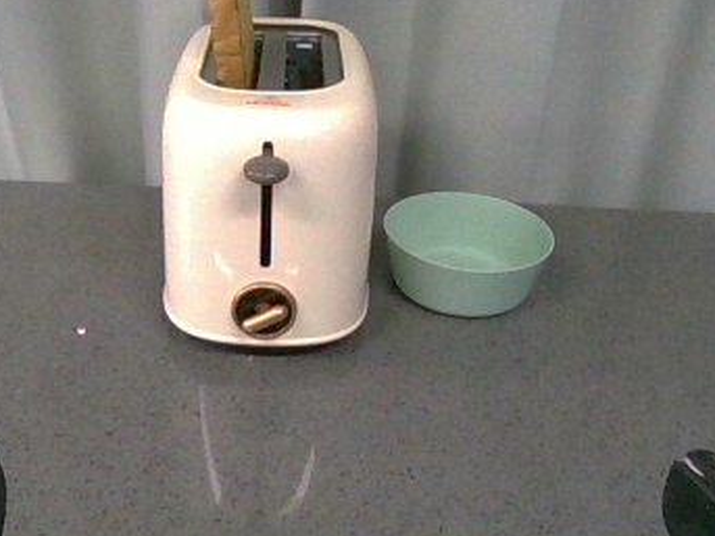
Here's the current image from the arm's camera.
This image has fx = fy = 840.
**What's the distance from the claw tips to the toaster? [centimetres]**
36 centimetres.

